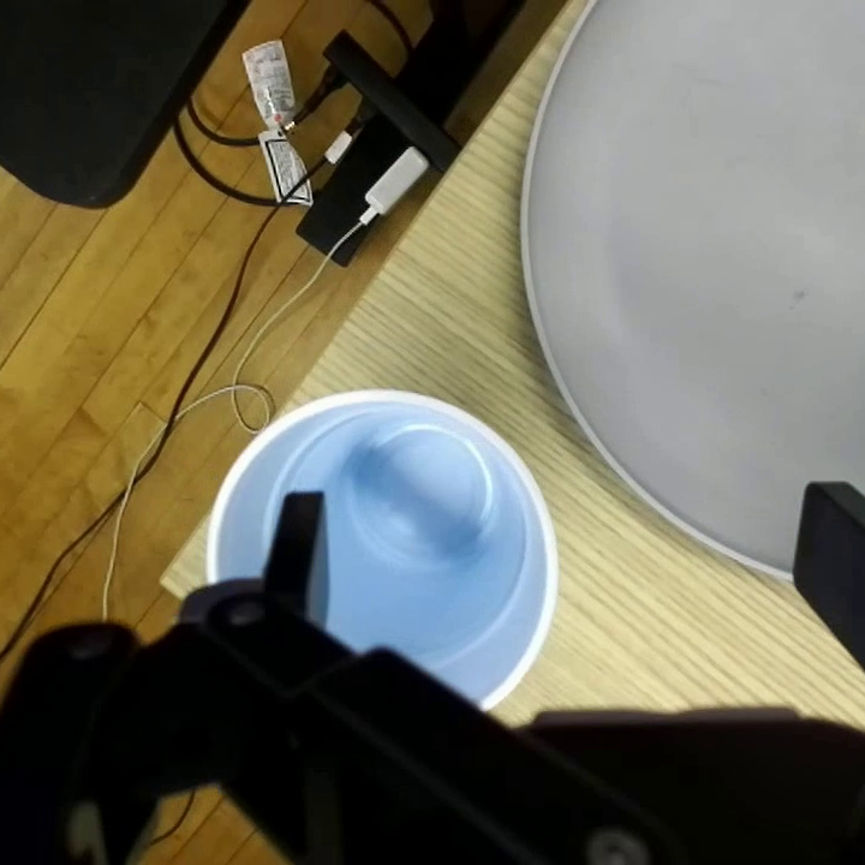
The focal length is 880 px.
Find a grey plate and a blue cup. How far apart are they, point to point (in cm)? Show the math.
Grey plate: pixel (825, 163), depth: about 31.0 cm
Blue cup: pixel (441, 532), depth: about 33.8 cm
Offset in the image plane: about 18.8 cm
Depth offset = 33.8 - 31.0 = 2.8 cm
Straight-line distance = sqrt(offset in the image plane^2 + depth offset^2) = sqrt(18.8^2 + 2.8^2) = 19.0 cm
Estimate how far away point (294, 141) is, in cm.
101.0
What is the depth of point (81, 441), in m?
1.13
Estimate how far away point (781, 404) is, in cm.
32.0
